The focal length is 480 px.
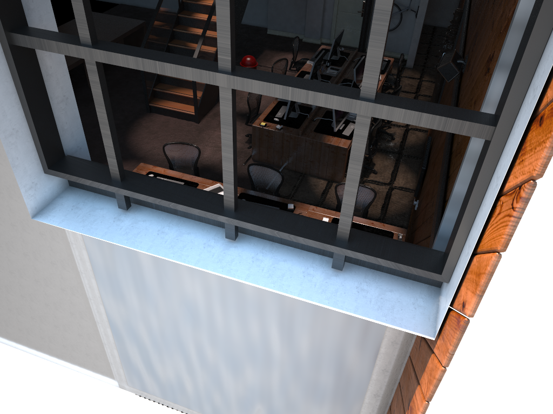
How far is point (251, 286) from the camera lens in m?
3.46

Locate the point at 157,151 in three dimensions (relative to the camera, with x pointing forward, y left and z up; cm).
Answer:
(900, 224, 105)

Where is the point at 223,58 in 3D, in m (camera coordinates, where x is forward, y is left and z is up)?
(2.03, 0.23, 0.63)

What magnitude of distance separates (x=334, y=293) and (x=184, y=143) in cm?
532

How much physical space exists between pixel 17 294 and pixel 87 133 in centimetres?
523

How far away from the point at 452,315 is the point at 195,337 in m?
2.64

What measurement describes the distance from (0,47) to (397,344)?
2953 mm

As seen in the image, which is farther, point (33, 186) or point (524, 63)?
point (33, 186)

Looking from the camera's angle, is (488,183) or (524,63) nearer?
(524,63)

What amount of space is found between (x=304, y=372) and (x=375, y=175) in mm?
5387

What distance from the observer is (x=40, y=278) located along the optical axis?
4463mm

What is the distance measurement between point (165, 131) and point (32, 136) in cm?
702

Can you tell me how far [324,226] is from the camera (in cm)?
251

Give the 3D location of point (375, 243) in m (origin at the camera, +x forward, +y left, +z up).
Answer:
(2.42, -0.50, -0.19)

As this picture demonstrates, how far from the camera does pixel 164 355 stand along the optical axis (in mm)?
4555

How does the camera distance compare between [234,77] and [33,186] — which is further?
[33,186]

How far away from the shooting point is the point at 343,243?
7.93 feet

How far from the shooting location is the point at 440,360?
2061mm

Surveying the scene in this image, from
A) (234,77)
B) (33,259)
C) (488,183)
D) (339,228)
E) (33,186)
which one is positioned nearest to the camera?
(488,183)

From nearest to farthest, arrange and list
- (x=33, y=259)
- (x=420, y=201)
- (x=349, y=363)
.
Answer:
(x=349, y=363) < (x=33, y=259) < (x=420, y=201)

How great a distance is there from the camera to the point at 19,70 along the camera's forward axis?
242 centimetres

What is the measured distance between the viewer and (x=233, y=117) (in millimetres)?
2207

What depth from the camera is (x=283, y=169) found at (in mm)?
8730
